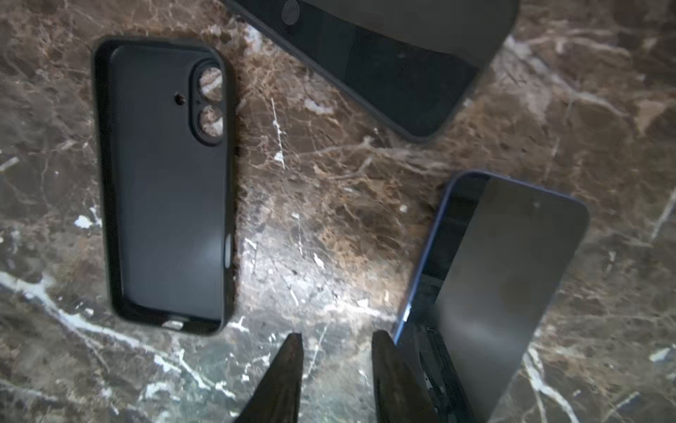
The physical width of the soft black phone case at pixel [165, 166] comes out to 7.7 cm.
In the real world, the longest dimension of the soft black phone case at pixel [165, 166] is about 15.4 cm.
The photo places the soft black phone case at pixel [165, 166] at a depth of 13.5 cm.
